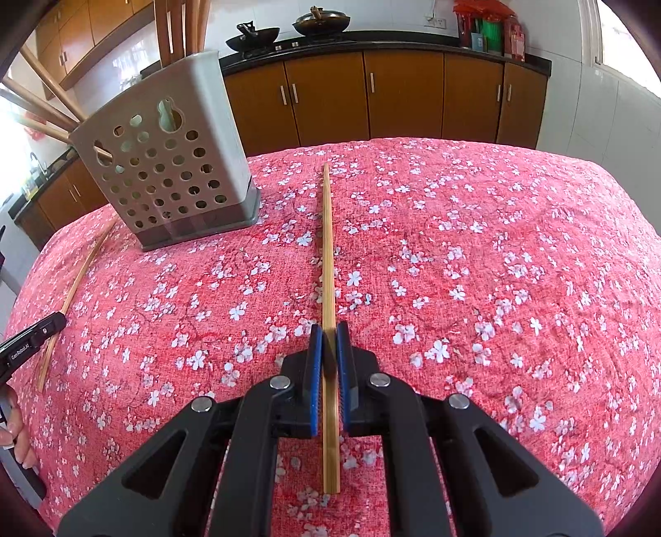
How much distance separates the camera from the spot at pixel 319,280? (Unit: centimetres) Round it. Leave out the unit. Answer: 16
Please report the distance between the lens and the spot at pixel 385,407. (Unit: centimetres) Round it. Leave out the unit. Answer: 6
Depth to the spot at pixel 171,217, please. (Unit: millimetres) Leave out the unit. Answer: 186
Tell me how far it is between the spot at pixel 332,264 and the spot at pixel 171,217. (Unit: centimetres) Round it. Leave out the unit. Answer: 15
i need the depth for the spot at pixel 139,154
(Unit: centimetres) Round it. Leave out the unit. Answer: 13
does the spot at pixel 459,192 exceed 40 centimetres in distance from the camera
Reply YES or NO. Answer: NO
